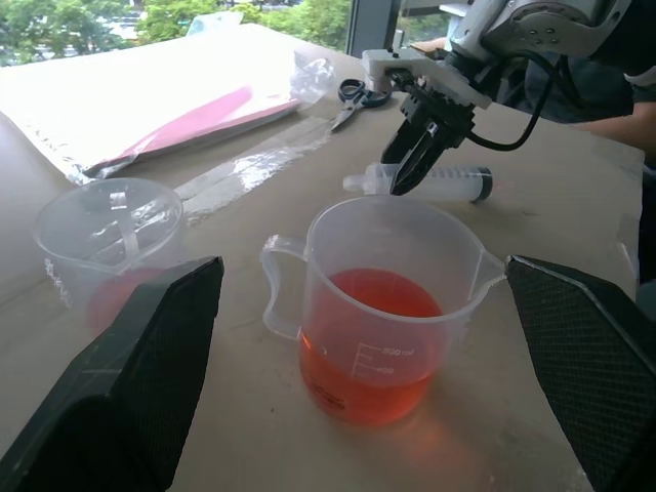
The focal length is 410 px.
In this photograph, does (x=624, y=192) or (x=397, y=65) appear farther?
(x=624, y=192)

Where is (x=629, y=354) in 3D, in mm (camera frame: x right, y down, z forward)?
(45, 16, 60)

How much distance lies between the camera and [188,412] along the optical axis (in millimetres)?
74

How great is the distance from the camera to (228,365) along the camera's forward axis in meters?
0.25

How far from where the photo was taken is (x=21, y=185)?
1.216 feet

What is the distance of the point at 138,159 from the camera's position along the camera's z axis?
1.365 ft

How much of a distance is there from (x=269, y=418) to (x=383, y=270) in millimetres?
108

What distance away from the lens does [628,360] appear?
61mm

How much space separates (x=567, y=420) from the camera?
0.07 metres

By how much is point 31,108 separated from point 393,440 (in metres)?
0.53

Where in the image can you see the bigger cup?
[371,309]

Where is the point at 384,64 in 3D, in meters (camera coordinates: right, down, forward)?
(0.041, -0.139, 0.307)

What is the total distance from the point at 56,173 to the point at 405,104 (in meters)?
0.34

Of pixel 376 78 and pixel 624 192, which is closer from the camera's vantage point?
pixel 376 78

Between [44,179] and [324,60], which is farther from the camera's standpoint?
[324,60]

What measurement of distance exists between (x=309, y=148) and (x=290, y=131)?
0.04 metres

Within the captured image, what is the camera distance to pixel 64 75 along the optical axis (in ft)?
1.81

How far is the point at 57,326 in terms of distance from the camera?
261mm
